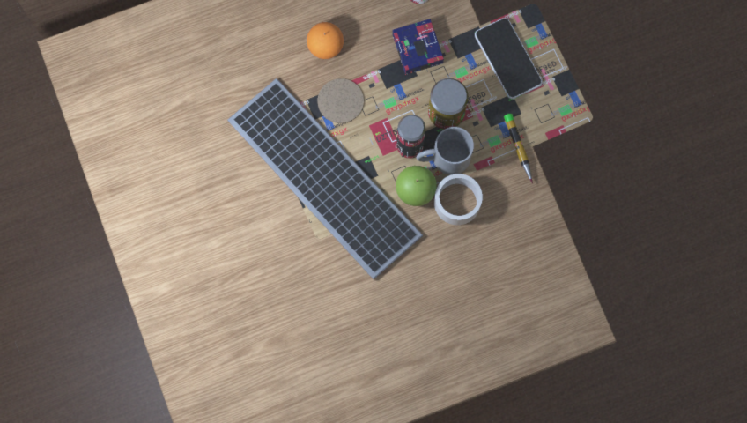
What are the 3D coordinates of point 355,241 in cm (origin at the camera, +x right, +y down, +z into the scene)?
(-3.5, 5.8, 282.9)

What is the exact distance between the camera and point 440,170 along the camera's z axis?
113.06 inches

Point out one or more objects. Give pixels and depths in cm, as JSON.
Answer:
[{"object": "mug", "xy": [450, 151], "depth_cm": 288.3}, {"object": "marker", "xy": [518, 144], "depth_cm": 287.4}]

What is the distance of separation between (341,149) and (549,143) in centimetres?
97.9

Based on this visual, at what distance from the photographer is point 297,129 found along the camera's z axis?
288.0 cm

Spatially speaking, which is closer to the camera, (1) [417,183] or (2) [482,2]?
(1) [417,183]

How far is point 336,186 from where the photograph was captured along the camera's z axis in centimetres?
285.4

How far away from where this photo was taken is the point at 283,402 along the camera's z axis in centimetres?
277.5

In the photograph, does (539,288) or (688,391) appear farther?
(688,391)

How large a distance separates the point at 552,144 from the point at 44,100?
4.290 feet

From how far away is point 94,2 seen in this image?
311.5cm

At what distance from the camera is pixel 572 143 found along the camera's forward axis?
12.159ft

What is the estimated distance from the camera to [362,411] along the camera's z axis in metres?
2.772

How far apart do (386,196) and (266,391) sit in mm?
445

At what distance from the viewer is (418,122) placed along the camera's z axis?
276.1 cm

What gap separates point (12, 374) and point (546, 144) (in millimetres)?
1454

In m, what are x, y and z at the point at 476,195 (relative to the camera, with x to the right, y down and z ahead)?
(0.202, -0.032, 2.852)
